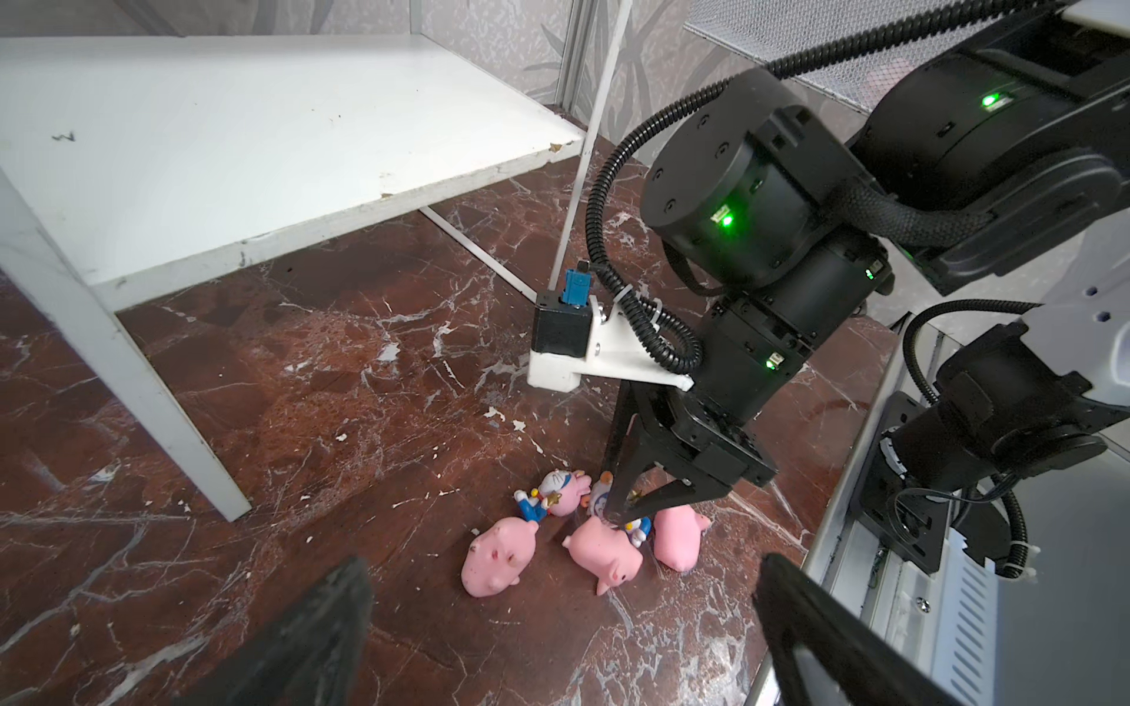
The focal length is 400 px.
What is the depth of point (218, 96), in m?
0.212
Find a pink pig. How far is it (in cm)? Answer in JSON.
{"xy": [598, 545], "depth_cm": 25.0}
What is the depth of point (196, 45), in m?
0.241
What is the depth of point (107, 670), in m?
0.187
